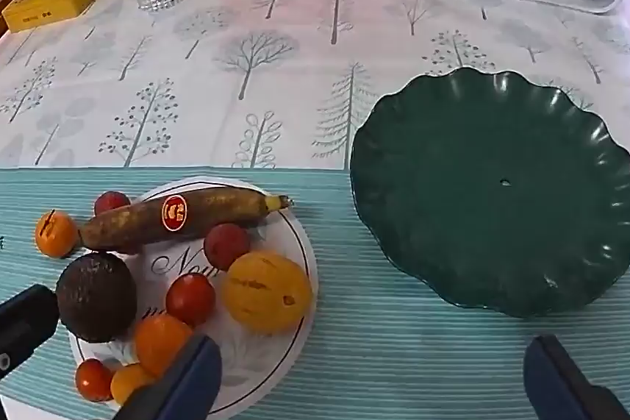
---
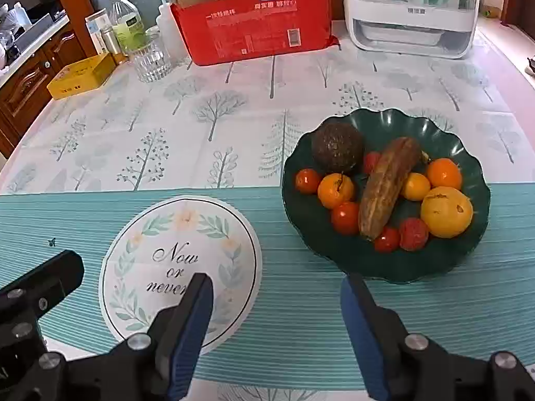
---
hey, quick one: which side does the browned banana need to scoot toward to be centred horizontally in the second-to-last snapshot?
right
